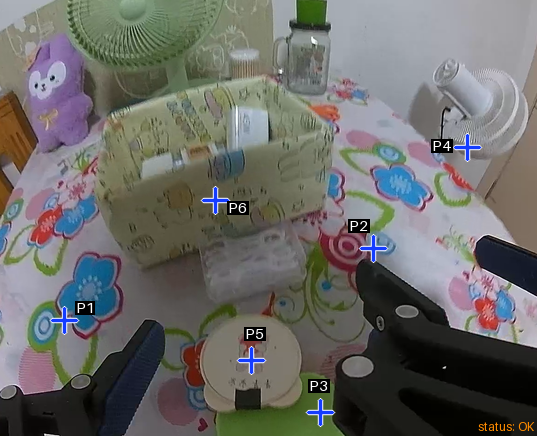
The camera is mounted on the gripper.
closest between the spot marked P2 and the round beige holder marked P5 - The round beige holder marked P5
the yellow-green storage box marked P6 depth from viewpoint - 8.6in
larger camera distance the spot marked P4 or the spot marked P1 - The spot marked P4
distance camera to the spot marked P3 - 6.4in
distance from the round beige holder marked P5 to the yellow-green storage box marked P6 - 4.8in
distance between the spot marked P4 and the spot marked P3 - 29.0in
